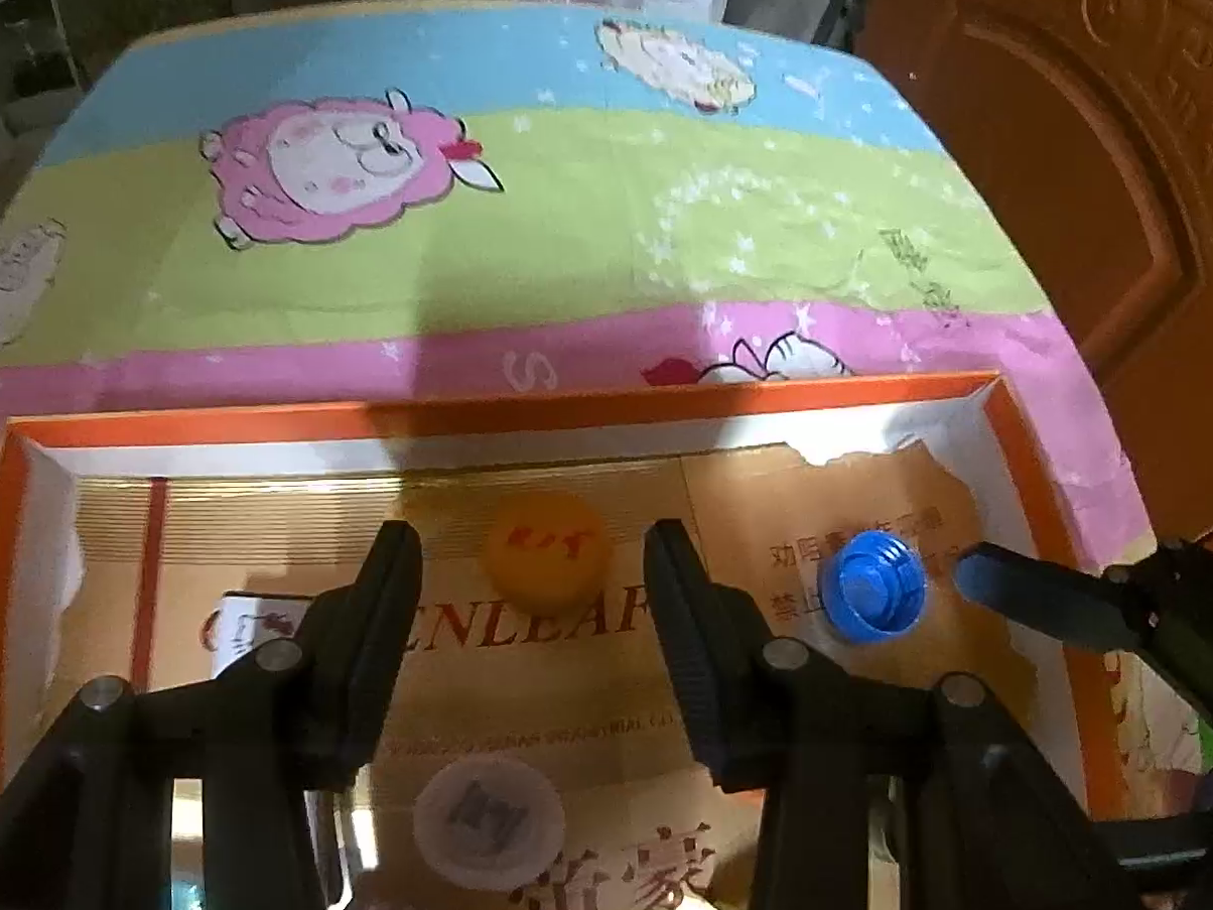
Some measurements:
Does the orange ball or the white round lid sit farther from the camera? the orange ball
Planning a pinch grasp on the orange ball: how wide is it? 3.1 cm
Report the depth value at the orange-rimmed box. 14.4 cm
